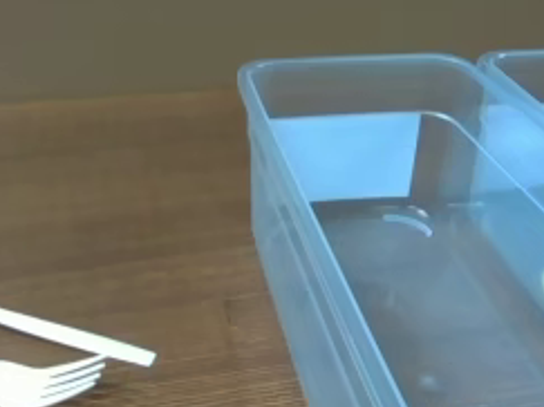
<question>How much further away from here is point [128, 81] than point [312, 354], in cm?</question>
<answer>approx. 30.3 cm</answer>
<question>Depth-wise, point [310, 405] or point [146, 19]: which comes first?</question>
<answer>point [310, 405]</answer>
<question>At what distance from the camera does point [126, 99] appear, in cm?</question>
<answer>approx. 58.8 cm</answer>
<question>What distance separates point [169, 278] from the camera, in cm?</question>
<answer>approx. 39.1 cm</answer>
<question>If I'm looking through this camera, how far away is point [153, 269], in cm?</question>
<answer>approx. 39.6 cm</answer>
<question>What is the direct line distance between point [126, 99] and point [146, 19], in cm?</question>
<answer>approx. 6.6 cm</answer>
